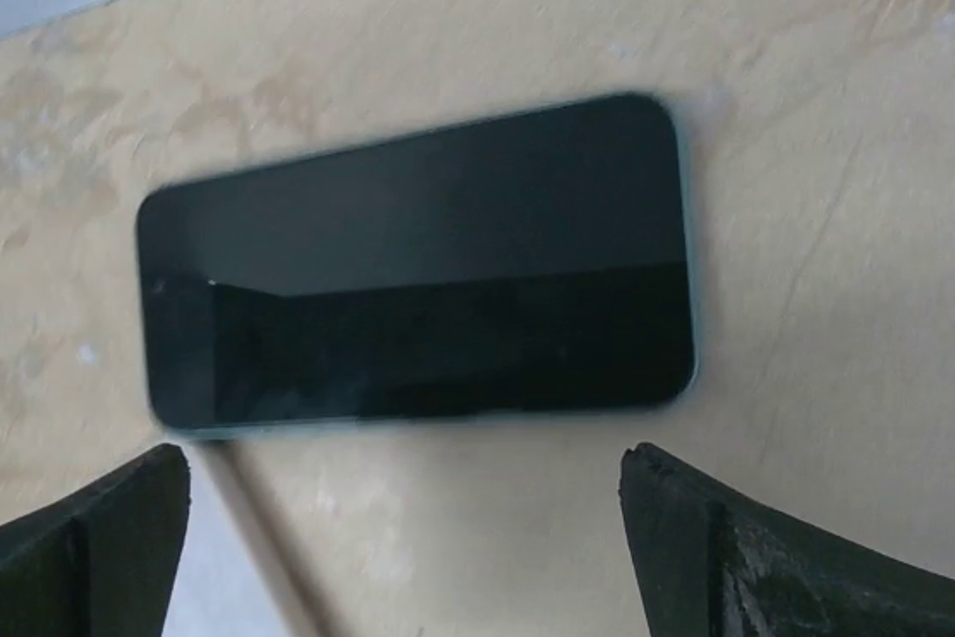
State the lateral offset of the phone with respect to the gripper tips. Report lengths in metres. 0.006 meters right
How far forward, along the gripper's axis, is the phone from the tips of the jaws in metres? 0.055 meters
